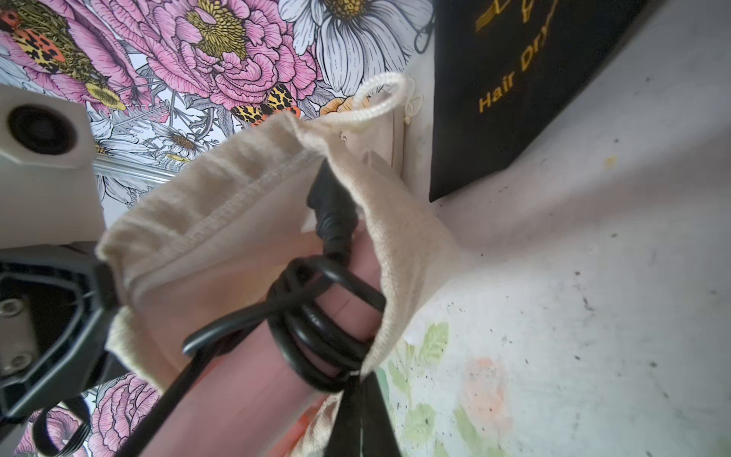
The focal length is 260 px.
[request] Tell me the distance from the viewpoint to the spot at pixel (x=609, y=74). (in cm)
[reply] about 13.5 centimeters
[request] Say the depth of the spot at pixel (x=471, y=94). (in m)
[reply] about 0.232 meters
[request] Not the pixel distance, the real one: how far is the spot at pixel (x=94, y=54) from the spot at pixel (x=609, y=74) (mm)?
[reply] about 733 millimeters
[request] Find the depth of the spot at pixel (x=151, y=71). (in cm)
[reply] about 48.8 centimeters
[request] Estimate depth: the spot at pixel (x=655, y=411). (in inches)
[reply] about 4.0 inches
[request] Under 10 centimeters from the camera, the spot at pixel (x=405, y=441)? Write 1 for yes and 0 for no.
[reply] 0
